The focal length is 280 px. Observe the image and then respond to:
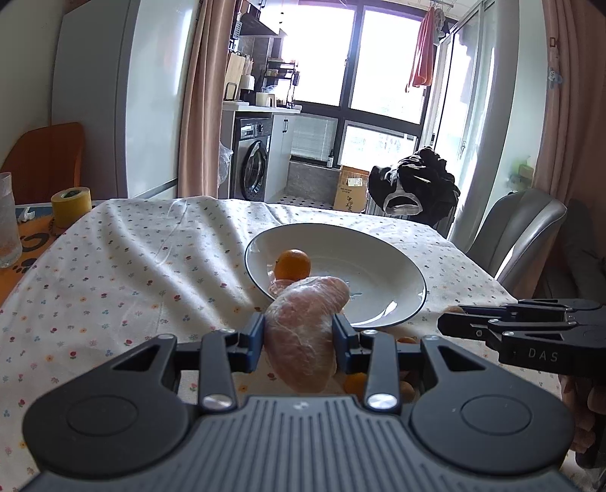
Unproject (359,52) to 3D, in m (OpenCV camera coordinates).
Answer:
(0.586, -1.967, 2.217)

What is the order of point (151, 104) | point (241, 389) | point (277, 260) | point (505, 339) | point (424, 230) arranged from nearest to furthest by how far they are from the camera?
1. point (505, 339)
2. point (241, 389)
3. point (277, 260)
4. point (424, 230)
5. point (151, 104)

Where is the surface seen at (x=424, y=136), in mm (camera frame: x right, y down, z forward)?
(1206, -1132, 2378)

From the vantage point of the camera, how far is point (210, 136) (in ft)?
3.893

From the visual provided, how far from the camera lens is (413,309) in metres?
0.259

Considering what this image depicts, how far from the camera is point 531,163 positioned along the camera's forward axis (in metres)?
0.976

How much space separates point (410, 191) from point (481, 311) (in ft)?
3.669

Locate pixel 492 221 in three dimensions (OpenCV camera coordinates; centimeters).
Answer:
(89.7, -14.7, 108.6)

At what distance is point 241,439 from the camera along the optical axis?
4.7 cm

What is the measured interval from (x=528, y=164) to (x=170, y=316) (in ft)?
5.081

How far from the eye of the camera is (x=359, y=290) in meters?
0.330

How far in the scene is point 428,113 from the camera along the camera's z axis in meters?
2.217

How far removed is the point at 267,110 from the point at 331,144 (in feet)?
3.634

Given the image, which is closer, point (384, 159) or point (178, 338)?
point (178, 338)

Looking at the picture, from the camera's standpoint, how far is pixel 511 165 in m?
1.045

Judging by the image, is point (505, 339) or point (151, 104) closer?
point (505, 339)

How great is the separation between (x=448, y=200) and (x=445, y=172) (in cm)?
14.3

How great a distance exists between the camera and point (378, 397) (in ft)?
0.198

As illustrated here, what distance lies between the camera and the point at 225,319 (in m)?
0.259

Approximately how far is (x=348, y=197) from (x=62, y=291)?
244.9cm

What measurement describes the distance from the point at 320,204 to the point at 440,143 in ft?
4.401

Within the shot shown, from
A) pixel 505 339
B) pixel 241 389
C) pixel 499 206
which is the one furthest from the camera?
pixel 499 206

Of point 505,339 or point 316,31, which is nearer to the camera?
point 505,339
